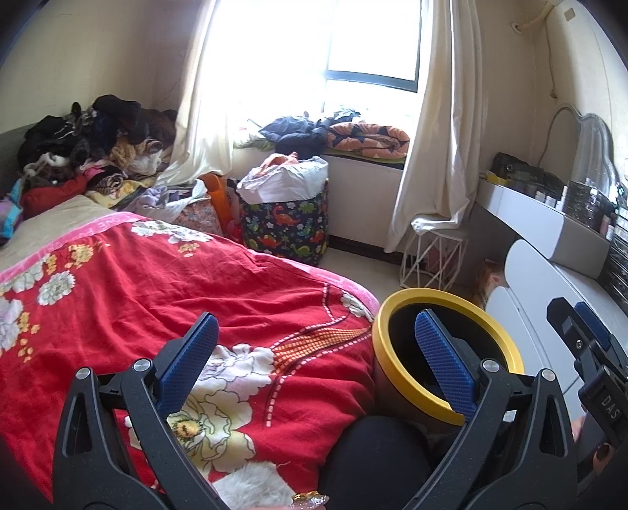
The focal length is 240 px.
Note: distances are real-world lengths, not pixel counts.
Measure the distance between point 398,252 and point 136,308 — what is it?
4.887ft

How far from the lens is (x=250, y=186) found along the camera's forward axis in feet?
3.82

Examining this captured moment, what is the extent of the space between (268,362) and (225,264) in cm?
21.9

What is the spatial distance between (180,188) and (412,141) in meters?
1.41

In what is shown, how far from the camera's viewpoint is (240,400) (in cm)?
19.8

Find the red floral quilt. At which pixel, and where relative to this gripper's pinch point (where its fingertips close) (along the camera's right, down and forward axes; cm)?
(156, 283), offset (-26.0, 2.0, 20.7)

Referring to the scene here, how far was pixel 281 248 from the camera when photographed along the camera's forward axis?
4.361 ft

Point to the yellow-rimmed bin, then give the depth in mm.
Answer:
[391, 372], 237 mm

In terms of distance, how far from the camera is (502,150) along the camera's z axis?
1064 mm

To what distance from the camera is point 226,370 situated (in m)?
0.22

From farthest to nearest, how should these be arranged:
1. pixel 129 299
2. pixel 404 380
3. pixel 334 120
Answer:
pixel 334 120
pixel 129 299
pixel 404 380

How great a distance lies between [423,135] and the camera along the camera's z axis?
1.10 meters

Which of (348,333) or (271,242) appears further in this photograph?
(271,242)

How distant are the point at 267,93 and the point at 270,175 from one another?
4.599 feet

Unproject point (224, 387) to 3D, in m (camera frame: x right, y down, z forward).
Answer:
(-0.088, 0.135, 0.198)

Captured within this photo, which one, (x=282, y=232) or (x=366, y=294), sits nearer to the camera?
(x=366, y=294)

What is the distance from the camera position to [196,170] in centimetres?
150.8

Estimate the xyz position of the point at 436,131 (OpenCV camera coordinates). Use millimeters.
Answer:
(669, -644, 1079)

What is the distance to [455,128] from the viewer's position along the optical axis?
0.96 m
